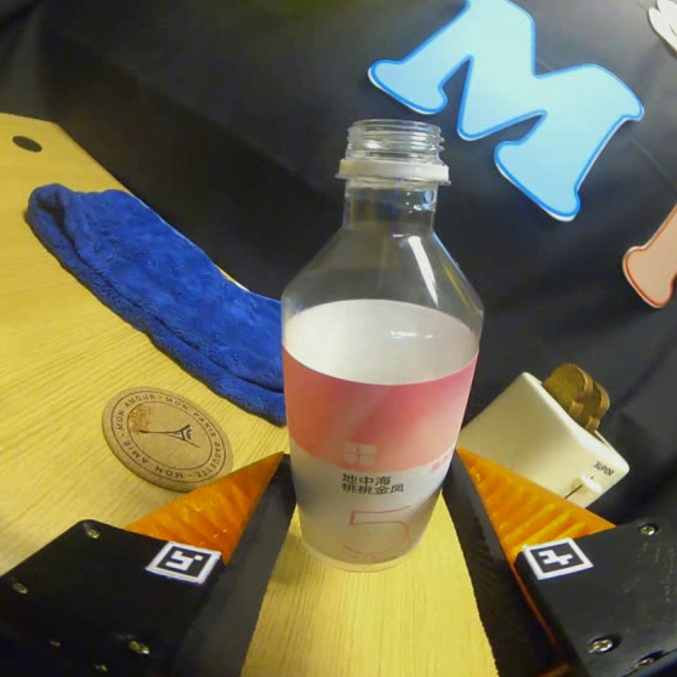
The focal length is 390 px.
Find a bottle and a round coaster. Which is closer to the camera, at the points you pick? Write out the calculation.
Bottle: pixel (382, 308), depth ≈ 8.9 cm
Round coaster: pixel (166, 439), depth ≈ 20.2 cm
Comparison: 8.9 < 20.2
Closer to the camera: bottle
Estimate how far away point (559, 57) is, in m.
0.425
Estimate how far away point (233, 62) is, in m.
0.440
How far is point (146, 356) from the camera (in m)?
0.268
